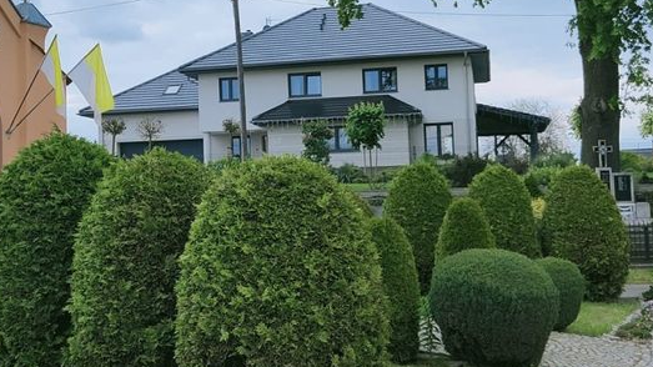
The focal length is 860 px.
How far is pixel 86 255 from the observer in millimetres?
5800

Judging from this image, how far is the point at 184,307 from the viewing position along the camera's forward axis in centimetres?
523

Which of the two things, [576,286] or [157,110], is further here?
[157,110]

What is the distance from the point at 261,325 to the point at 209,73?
40296 mm

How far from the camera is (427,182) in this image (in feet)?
40.2

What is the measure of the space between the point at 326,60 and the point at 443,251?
108 feet

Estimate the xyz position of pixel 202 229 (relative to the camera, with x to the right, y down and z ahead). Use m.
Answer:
(-0.77, 0.28, 5.30)

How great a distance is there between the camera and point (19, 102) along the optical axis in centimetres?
1683

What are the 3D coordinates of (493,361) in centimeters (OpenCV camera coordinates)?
(161, 173, 880)

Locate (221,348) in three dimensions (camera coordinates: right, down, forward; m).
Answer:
(-0.62, 0.97, 5.10)

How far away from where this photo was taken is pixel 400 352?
30.0 ft

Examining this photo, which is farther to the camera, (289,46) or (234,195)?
(289,46)

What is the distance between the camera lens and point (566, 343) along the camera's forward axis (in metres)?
10.9

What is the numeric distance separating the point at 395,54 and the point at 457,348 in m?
33.7

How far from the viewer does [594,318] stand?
12.8 meters

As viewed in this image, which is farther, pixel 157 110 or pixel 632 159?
pixel 157 110

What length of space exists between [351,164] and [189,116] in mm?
13350

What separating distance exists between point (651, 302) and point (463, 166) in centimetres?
1801

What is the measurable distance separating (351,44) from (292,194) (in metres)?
39.5

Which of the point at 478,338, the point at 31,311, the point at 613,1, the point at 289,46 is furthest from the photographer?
the point at 289,46

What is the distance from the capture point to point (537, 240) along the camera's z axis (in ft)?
45.9

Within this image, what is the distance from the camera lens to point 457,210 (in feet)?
36.2

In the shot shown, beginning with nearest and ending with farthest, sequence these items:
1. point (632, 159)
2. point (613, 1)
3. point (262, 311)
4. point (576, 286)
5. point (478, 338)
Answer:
point (262, 311)
point (478, 338)
point (576, 286)
point (613, 1)
point (632, 159)
